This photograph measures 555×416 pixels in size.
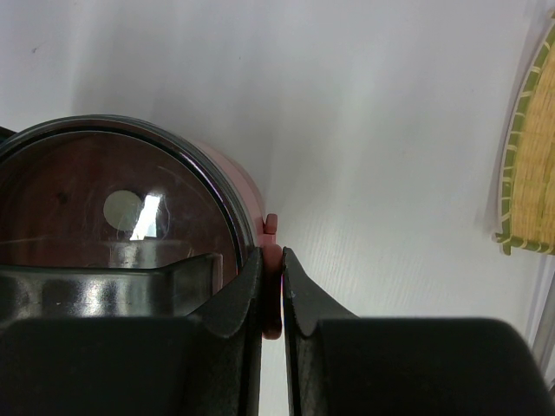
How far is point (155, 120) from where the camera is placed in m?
0.321

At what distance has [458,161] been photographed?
0.322 meters

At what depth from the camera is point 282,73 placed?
1.036 ft

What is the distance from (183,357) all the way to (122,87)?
34.2 cm

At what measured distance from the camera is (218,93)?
318 millimetres

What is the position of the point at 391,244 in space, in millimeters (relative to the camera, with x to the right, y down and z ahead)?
(113, 35, 331)

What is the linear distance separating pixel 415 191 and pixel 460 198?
0.144 ft

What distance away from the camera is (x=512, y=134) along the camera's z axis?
311 millimetres

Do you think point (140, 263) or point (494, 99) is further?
point (494, 99)

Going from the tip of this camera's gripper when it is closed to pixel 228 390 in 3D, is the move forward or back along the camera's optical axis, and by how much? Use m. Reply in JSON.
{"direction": "back", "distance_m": 0.095}

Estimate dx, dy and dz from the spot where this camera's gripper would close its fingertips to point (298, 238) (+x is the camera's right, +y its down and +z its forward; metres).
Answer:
(0.024, 0.008, 0.182)

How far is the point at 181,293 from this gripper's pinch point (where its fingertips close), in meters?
0.052

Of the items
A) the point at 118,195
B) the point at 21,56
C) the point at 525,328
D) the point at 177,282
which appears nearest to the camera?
the point at 177,282

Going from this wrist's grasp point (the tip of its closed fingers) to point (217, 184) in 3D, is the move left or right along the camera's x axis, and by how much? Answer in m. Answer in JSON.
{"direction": "left", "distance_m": 0.025}

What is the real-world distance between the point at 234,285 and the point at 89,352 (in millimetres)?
70

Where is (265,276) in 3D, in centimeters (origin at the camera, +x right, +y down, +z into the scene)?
(-0.4, 2.6, 13.1)

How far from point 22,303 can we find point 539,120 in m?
0.415

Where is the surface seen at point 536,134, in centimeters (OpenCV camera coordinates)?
(24.3, -6.9, 31.2)

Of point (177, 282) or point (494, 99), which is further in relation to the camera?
point (494, 99)

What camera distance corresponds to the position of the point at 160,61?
1.035 ft

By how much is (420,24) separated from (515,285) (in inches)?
10.62

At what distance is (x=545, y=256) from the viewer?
0.331m

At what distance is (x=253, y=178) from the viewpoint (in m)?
0.326

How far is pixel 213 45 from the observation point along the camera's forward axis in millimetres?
314

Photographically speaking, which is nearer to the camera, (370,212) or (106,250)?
(106,250)

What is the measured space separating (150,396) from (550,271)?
1.370 feet

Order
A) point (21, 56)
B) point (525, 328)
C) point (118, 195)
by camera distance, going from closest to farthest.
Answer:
point (118, 195) → point (21, 56) → point (525, 328)
